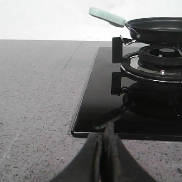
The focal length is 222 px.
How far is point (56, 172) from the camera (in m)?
0.201
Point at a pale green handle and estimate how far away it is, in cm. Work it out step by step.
Location: (106, 16)
Edge pixels: (88, 10), (125, 24)
Size in the image = sqrt((125 - 88)^2 + (24 - 10)^2) = 40 px
Real size ≈ 6.4 cm
Depth = focal length * real size / size in the image = 222 * 6.4 / 40 = 35.5 cm
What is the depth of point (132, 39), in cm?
41.7
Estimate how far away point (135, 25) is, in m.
0.461
